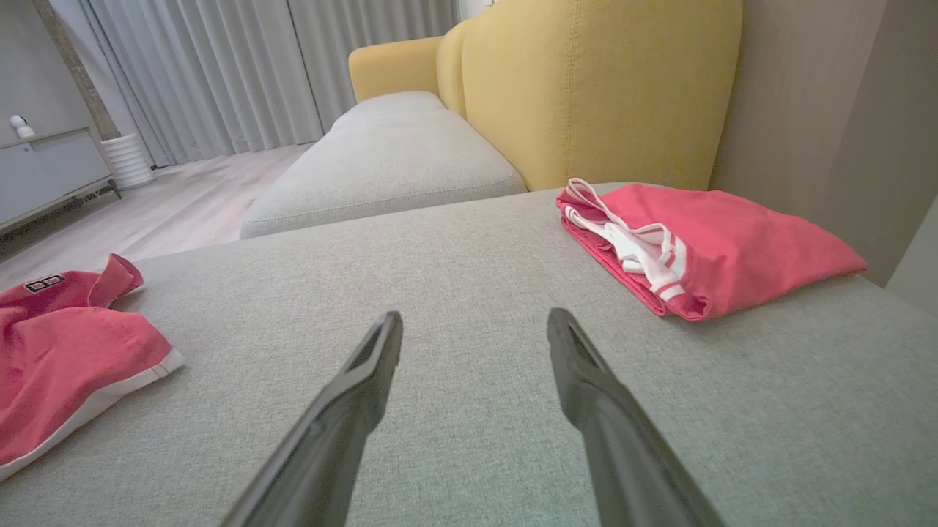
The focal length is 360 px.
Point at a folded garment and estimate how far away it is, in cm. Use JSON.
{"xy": [733, 242], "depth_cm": 25.2}
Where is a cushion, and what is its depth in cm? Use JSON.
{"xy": [470, 242], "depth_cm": 35.1}
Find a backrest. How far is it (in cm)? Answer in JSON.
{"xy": [601, 80], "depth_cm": 54.0}
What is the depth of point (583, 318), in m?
0.25
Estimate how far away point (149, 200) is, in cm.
233.9
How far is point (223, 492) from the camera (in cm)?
17.3
